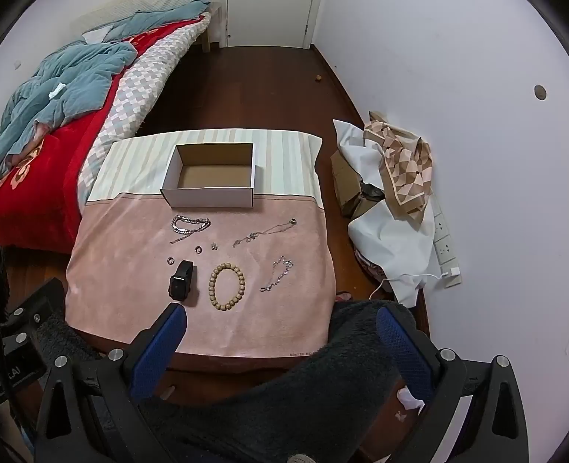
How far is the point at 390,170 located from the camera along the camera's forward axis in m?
0.866

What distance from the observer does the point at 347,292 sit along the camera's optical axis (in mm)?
871

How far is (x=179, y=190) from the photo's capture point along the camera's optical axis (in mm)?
397

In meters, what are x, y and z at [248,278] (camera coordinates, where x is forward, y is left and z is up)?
(0.410, 0.066, -0.086)

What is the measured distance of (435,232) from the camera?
750mm

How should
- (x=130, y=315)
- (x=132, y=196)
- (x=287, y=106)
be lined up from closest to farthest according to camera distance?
(x=130, y=315) < (x=132, y=196) < (x=287, y=106)

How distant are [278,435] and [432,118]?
41.18 inches

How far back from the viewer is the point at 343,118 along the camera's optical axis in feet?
4.457

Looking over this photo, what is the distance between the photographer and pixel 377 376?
275mm

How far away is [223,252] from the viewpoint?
0.425 meters

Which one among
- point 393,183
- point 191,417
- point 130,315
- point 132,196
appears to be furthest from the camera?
point 393,183

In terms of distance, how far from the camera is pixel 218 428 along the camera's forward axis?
0.786 ft

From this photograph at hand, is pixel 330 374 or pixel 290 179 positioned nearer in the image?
pixel 330 374

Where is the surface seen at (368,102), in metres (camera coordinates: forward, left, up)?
(1.145, -0.499, 0.772)

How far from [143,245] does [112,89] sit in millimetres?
698

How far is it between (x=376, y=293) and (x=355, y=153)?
1.926ft

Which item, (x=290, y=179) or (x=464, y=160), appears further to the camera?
(x=464, y=160)

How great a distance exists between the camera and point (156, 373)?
6.8 centimetres

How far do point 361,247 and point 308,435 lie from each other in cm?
70.1

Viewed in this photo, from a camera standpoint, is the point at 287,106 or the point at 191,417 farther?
the point at 287,106

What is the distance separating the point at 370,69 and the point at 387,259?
1.094 m

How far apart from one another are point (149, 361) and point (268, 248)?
0.376m

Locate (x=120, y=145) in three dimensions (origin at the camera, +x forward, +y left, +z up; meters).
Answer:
(0.509, 0.480, 0.258)
